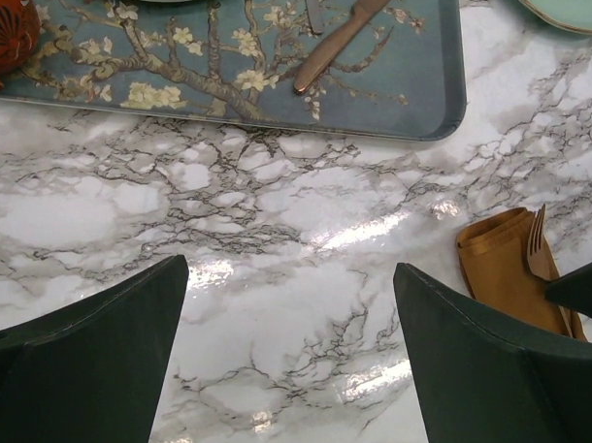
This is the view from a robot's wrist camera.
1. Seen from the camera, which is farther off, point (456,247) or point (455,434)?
Point (456,247)
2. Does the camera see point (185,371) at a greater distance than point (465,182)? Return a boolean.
False
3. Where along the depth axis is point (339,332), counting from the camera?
28.8 centimeters
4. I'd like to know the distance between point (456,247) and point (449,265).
1.7 centimeters
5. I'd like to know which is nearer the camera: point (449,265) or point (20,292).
Point (20,292)
